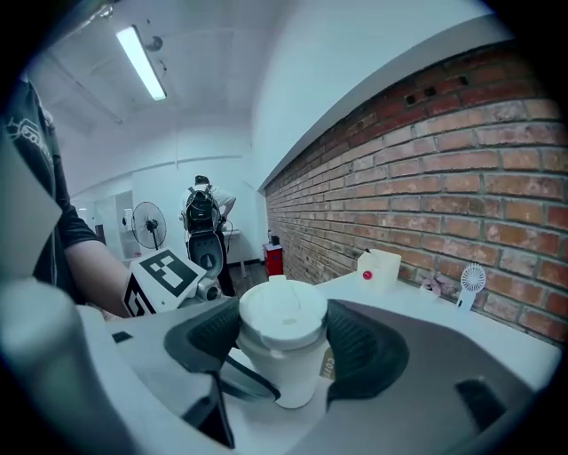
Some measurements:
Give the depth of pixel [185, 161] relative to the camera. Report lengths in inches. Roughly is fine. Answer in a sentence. Along the camera's viewing axis, pixel [185, 161] is 73 inches out.
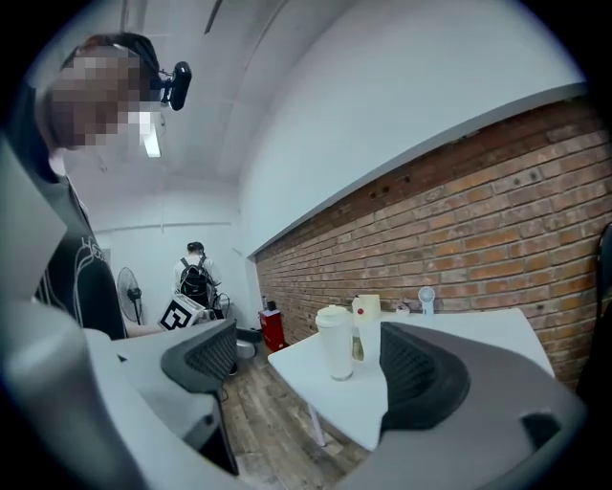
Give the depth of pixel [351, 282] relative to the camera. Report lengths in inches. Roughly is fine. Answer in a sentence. Along the camera's viewing axis, pixel [351, 282] is 34 inches out.
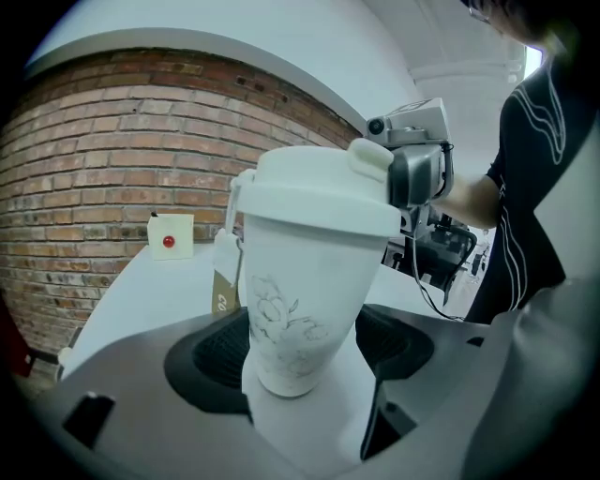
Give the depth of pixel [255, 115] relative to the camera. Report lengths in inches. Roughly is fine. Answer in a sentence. Along the camera's viewing axis, pixel [255, 115] is 16 inches out.
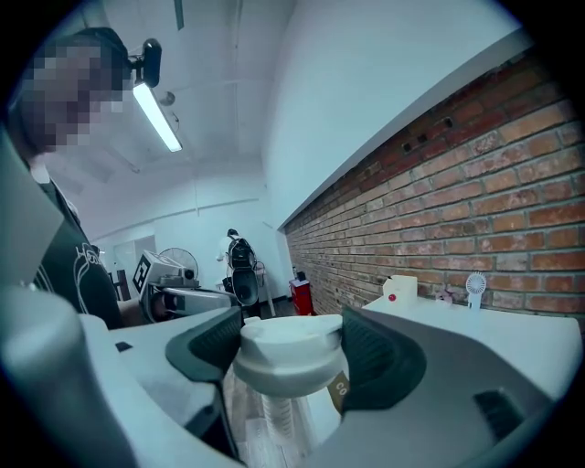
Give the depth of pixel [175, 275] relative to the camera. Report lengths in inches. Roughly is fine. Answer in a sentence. Along the camera's viewing axis, pixel [175, 275] is 7 inches out.
